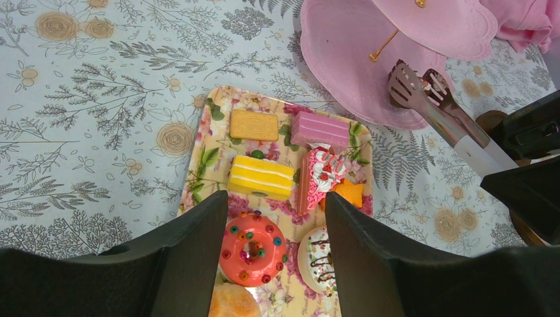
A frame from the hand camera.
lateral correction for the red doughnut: 25 millimeters left.
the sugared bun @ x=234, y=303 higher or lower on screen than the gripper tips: Lower.
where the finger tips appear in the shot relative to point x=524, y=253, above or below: Above.
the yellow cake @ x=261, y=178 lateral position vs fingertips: 18 millimeters left.
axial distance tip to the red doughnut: 15 millimeters.
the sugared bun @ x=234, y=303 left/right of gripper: Left.
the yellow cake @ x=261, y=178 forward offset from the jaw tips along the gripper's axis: 91 millimeters.
